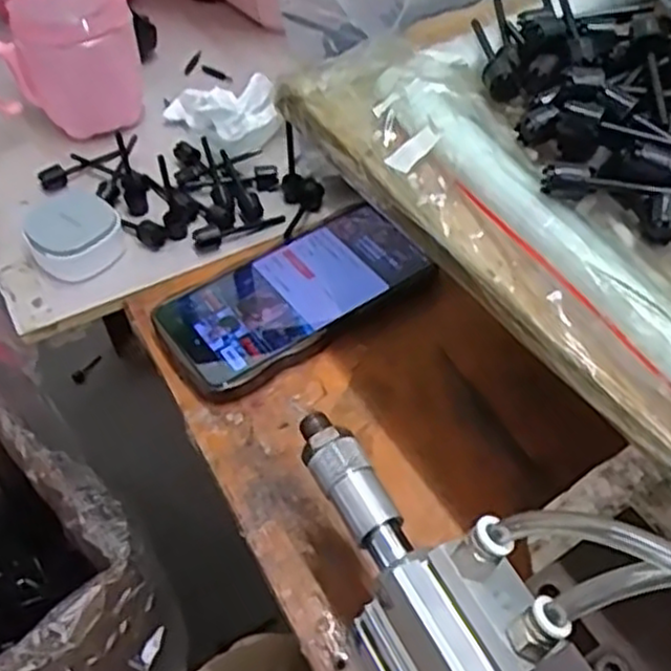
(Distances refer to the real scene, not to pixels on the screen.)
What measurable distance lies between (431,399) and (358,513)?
0.140m

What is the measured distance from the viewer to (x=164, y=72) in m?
0.624

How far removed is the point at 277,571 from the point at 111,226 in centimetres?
24.0

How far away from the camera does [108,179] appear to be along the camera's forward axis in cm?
52.5

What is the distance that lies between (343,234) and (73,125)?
26.5 centimetres

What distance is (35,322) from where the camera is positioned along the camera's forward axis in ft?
1.557

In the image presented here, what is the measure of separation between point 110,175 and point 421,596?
15.05 inches

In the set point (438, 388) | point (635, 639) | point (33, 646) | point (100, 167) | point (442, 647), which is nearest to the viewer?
point (442, 647)

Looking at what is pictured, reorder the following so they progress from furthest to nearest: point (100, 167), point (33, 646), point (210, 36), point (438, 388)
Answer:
point (210, 36) > point (33, 646) > point (100, 167) > point (438, 388)

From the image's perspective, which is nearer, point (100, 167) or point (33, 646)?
point (100, 167)

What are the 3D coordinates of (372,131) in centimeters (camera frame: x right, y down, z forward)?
(1.7, -9.3, 35.0)

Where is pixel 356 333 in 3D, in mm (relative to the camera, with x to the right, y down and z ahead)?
(13, -1, 450)

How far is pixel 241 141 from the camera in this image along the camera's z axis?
54.1 centimetres

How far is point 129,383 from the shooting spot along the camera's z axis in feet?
4.362

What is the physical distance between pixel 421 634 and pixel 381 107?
0.741 ft

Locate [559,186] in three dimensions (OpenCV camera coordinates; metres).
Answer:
(0.087, -0.058, 0.297)

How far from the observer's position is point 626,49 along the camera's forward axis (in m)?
0.342

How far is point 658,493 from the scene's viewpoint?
330 mm

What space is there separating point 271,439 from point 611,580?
0.682 ft

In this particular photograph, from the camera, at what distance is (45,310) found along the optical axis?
18.66 inches

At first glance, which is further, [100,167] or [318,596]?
[100,167]

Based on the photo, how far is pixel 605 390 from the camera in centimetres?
26.3

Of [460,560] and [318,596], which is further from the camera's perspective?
[318,596]
